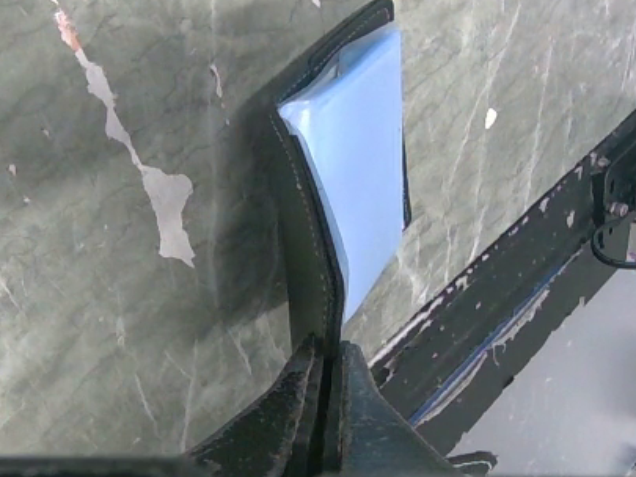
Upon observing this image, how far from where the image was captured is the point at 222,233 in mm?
224

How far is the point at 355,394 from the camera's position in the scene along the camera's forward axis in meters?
0.103

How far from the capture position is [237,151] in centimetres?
21.9

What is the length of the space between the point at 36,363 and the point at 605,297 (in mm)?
431

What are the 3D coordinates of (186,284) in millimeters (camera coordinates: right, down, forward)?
(-46, 17, 220)

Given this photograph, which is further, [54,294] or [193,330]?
[193,330]

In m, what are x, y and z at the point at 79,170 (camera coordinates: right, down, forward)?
(-0.069, -0.020, 0.186)

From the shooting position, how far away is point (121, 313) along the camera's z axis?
0.678 ft

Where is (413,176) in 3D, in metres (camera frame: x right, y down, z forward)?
(0.044, -0.028, 0.284)

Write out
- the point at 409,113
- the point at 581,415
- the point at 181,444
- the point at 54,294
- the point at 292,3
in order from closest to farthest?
the point at 54,294
the point at 292,3
the point at 181,444
the point at 409,113
the point at 581,415

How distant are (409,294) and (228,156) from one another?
0.132 m

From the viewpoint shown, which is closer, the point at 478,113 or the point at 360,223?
the point at 360,223

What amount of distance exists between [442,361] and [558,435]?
0.232 m

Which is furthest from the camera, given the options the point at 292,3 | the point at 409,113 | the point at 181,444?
the point at 409,113

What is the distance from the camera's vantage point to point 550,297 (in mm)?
405

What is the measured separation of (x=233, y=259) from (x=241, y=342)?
36 mm

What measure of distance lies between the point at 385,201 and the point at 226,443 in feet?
0.542

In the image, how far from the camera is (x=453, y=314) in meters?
0.339

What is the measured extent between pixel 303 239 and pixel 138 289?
0.189 ft

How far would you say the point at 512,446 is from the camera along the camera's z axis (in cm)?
44.5

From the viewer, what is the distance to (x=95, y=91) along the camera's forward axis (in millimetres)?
182

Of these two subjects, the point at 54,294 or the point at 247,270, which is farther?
the point at 247,270

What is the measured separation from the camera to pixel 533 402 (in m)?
0.445
